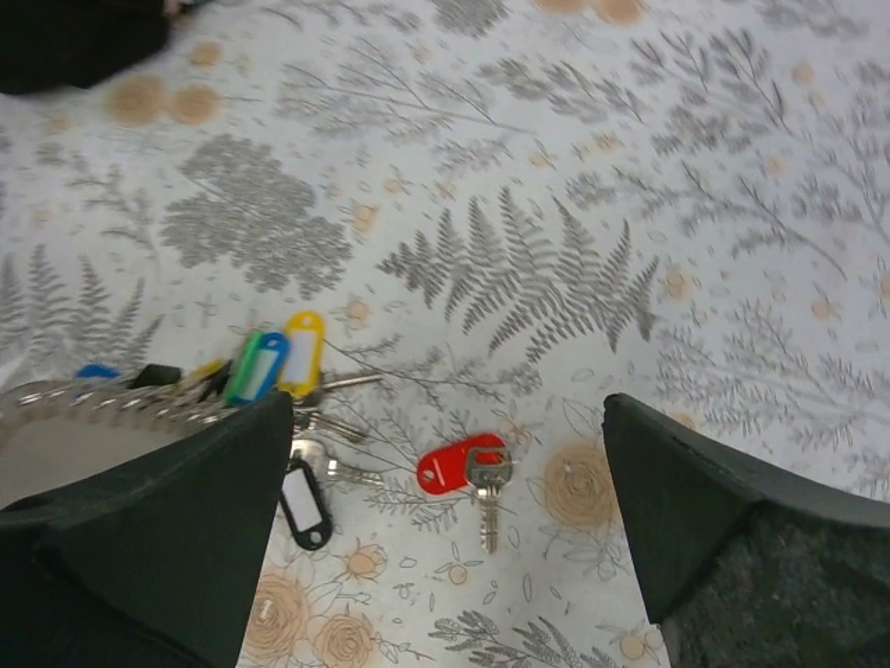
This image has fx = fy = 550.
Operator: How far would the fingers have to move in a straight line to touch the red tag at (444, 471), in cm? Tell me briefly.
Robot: I'd put it at 14.0 cm.
